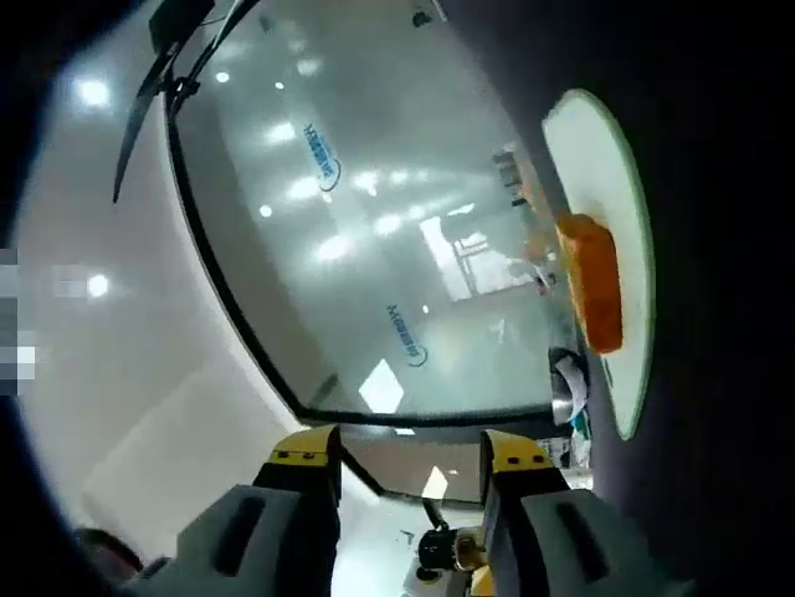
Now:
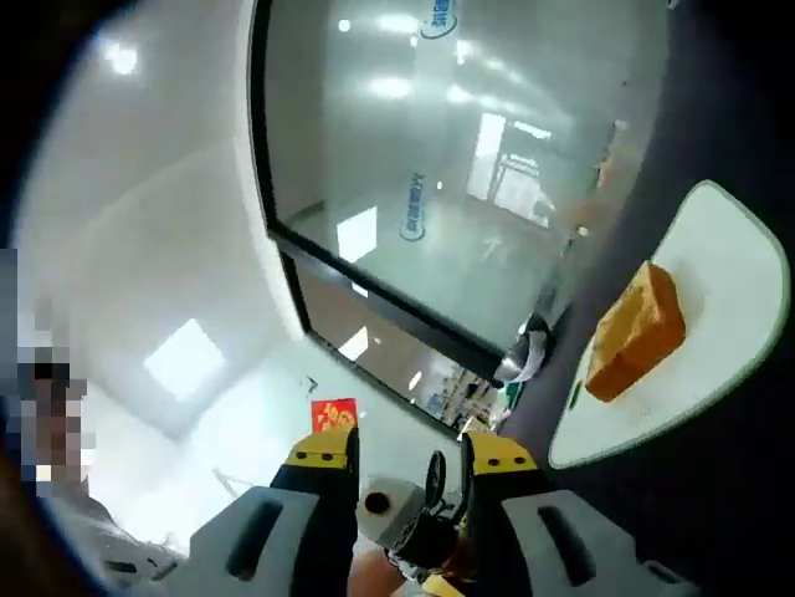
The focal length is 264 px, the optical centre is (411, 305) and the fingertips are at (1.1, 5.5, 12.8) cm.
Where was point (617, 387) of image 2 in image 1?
[614, 327]
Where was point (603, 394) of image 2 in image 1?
[610, 344]
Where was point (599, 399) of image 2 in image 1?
[613, 351]
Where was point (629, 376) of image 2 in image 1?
[612, 310]
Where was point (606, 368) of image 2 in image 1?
[588, 323]
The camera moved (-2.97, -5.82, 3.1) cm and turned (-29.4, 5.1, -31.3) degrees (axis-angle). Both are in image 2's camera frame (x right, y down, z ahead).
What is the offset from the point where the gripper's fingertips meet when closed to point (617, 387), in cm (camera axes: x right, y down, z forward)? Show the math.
Same point in image 1: (614, 327)
Lens distortion: large, but it mostly cancels out here
With the camera's turn undone = (614, 327) rotated by (29.4, -5.1, 31.3) degrees = (575, 289)
Parallax in y = 289 − 387 = -98 px
Pixels from centre = 289 − 305 = -16 px
Depth = (focal length × move down − pixels from centre × move ahead) ÷ parallax = (264 × (-5.82) − (-16) × 3.1) ÷ (-98) = (-1536.48 − (-49.6)) ÷ (-98) = -1486.88 ÷ (-98) = 15.2 cm
Right of the camera ≈ 16.1 cm
Down from the camera ≈ 6.4 cm
From the fingertips = (right, down, depth) − fingertips = (16.1, 6.4, 15.2) − (1.1, 5.5, 12.8) = (15.0, 0.9, 2.4) cm
If I closed now, would that point be between the fingertips? no
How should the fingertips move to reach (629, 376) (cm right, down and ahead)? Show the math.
Same point in image 1: (612, 310)
Lens distortion: large, but it mostly cancels out here
With the camera's turn undone = (612, 310) rotated by (29.4, -5.1, 31.3) degrees = (587, 276)
Parallax in y = 276 − 376 = -100 px
Pixels from centre = 276 − 305 = -29 px
Depth = (focal length × move down − pixels from centre × move ahead) ÷ parallax = (264 × (-5.82) − (-29) × 3.1) ÷ (-100) = (-1536.48 − (-89.9)) ÷ (-100) = -1446.58 ÷ (-100) = 14.5 cm
Right of the camera ≈ 16.6 cm
Down from the camera ≈ 5.4 cm
From the fingertips = (right, down, depth) − fingertips = (16.6, 5.4, 14.5) − (1.1, 5.5, 12.8) = (15.5, -0.1, 1.7) cm
If I closed now, would that point be between the fingertips? no
